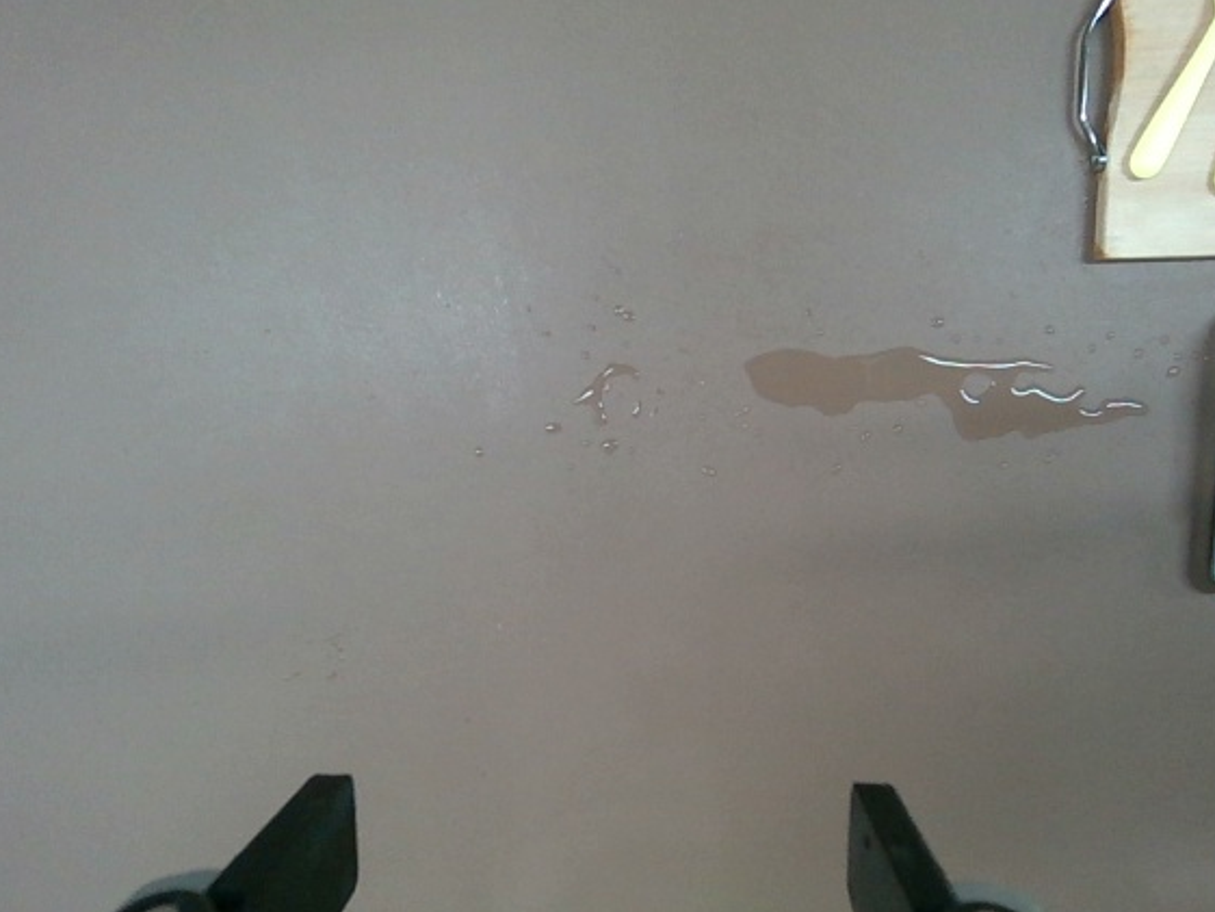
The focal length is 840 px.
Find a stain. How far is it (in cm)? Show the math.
Pixel: (988, 399)
Opposite edges: (747, 373), (1139, 414)
Size in the image = √((1139 − 747)² + (414 − 373)²) = 394 px
Real size ≈ 28.3 cm
Depth = focal length × real size / size in the image = 840 × 28.3 / 394 = 60.3 cm
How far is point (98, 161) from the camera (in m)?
0.579
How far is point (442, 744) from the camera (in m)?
0.663
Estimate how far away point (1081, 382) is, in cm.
59.5
